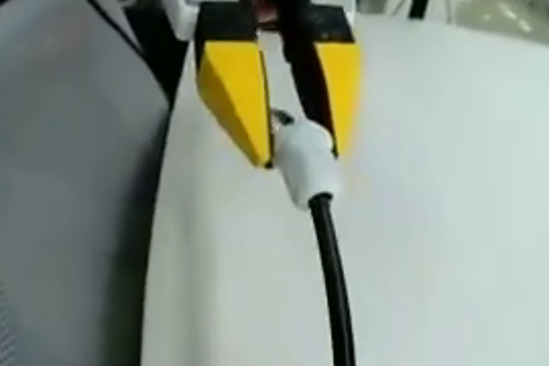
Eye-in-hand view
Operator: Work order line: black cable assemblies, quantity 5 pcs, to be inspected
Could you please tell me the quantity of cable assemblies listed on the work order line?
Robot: 5 pcs
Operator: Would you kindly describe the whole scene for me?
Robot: A gripper with yellow and black jaws reaches in from the top of the view, with a white piece on the end of a black cable at its tips. The cable runs down over a plain white surface. A grey area and a dark gap are visible on the left.
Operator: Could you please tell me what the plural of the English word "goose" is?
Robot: Geese
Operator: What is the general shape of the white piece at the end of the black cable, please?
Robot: Roughly cylindrical
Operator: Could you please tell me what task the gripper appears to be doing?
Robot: Gripping or handling a cable end
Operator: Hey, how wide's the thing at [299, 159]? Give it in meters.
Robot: The thing at [299, 159] measures 0.019 m across.
